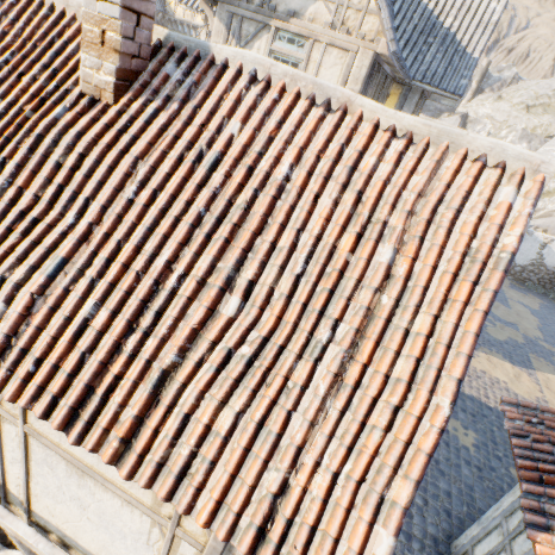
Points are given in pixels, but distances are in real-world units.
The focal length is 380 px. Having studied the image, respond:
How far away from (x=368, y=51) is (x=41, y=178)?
774 cm

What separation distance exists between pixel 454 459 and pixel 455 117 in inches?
2037

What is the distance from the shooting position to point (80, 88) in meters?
4.52

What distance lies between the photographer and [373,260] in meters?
3.64

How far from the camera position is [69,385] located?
3.24 meters

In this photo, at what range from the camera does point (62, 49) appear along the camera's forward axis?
4.85 m

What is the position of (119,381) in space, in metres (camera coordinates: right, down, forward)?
(-1.42, 0.94, 3.27)

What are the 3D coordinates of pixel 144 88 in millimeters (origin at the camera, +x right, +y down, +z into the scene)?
(-1552, -2161, 4551)

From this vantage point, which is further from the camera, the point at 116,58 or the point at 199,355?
the point at 116,58

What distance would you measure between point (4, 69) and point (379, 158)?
15.3 feet

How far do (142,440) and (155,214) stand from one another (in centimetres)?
214

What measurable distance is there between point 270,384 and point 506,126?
5378 cm

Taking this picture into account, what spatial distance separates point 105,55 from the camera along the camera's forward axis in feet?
14.1

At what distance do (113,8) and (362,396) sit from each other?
4532mm

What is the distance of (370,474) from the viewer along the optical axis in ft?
9.59

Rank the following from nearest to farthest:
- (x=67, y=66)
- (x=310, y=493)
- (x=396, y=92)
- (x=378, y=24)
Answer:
(x=310, y=493), (x=67, y=66), (x=378, y=24), (x=396, y=92)

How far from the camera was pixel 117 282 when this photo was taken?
361 centimetres

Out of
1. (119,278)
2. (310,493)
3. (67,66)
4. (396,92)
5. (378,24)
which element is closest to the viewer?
(310,493)

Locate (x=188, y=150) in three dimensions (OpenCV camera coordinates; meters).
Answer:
(-0.97, -1.34, 4.19)

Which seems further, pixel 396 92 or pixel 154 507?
pixel 396 92

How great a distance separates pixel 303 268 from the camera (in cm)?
359

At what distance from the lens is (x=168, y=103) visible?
4458 millimetres
